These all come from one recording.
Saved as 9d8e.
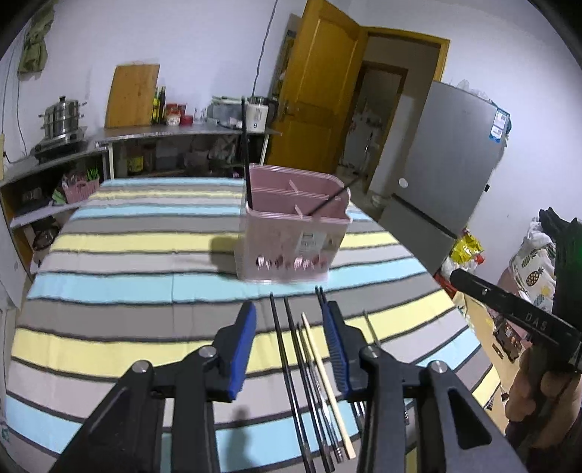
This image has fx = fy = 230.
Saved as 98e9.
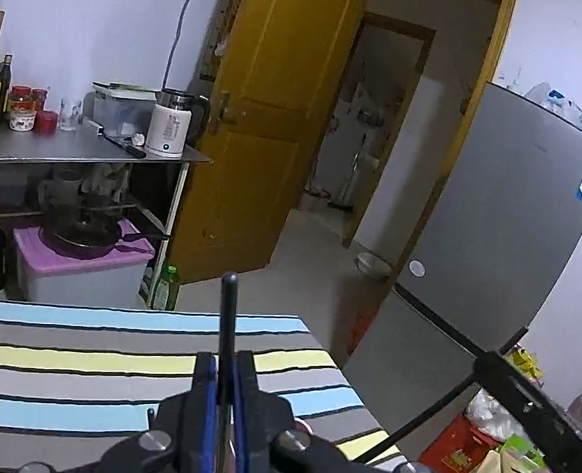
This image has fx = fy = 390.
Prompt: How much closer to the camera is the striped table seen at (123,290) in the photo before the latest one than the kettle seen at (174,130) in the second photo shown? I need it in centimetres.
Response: 107 centimeters

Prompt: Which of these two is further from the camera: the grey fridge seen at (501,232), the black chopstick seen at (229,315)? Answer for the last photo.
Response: The grey fridge

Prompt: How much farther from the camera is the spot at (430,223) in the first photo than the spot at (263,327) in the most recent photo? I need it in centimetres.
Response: 41 centimeters

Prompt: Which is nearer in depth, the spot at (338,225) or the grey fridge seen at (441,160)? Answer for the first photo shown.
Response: The spot at (338,225)

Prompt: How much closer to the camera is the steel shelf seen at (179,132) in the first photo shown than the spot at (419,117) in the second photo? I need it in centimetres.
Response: 186 centimeters

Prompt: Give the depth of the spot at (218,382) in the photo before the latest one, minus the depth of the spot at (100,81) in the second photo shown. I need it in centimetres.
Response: -134 centimeters

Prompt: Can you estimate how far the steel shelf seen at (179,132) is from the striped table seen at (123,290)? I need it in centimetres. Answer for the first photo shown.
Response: 109 centimeters

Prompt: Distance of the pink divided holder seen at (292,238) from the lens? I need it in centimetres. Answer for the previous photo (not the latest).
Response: 30 centimeters

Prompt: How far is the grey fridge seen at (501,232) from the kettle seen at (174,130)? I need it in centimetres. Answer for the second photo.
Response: 114 centimeters

